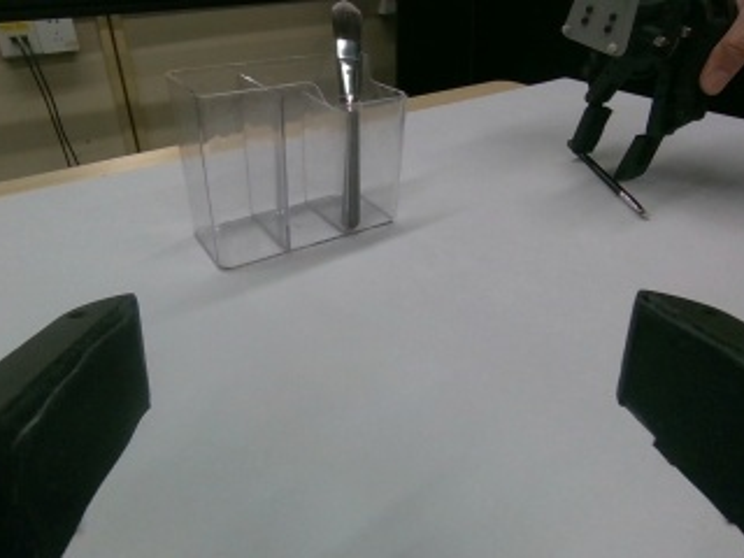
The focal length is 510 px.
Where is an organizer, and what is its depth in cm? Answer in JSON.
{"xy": [261, 117], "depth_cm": 25.6}
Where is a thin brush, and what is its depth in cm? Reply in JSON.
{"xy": [347, 52], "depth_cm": 31.7}
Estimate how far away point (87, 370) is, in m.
0.072
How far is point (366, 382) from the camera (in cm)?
22.4
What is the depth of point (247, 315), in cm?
26.3
